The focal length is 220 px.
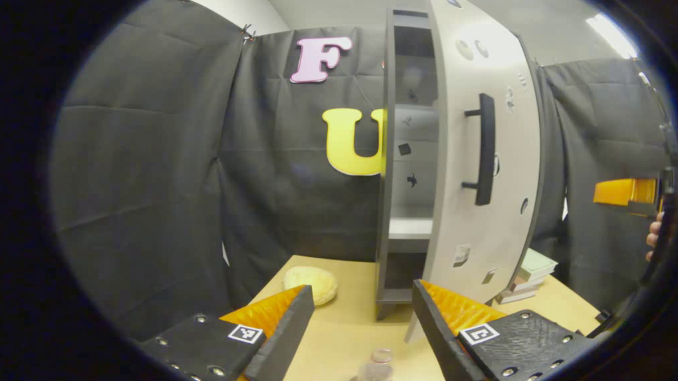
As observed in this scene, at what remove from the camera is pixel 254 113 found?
2.878 ft

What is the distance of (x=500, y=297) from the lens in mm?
459

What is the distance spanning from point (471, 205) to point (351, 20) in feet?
5.375

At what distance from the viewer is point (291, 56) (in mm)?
855

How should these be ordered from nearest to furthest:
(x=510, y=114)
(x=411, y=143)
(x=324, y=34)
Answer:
(x=510, y=114) → (x=411, y=143) → (x=324, y=34)

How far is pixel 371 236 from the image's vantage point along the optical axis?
86.6 centimetres

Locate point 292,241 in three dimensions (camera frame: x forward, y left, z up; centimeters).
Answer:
(94.1, 21.7, -26.6)

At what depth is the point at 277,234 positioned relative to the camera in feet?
3.109

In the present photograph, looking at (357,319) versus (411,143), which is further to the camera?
(411,143)

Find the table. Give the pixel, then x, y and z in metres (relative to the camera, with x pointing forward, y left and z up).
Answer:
[344, 330], at (0.484, -0.001, -0.457)

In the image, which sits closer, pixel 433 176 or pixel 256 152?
pixel 433 176

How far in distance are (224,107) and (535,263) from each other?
60.65 inches

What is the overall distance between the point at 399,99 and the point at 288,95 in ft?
1.697

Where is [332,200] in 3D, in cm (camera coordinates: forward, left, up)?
(86.1, 2.6, -4.5)

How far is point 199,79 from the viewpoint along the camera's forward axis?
0.667m

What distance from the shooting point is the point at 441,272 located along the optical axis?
0.234 meters

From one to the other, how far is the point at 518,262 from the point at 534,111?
41.8cm

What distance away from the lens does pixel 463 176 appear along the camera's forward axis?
21.2 centimetres

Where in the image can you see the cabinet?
(397, 158)
